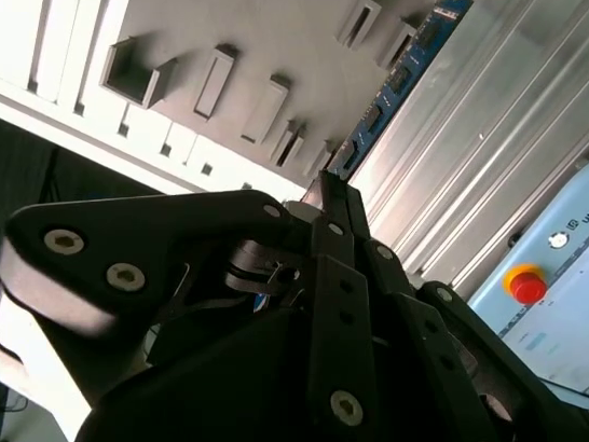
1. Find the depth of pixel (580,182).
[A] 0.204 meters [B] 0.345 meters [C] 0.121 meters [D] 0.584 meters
B
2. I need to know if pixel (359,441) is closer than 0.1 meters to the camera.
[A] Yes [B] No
A
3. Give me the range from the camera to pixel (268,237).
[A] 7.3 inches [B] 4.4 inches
B
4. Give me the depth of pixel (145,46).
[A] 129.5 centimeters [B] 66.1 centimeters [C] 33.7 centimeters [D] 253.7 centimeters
C
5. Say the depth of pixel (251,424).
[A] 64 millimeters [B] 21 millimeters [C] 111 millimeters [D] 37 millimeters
A
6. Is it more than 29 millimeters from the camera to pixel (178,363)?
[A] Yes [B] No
A
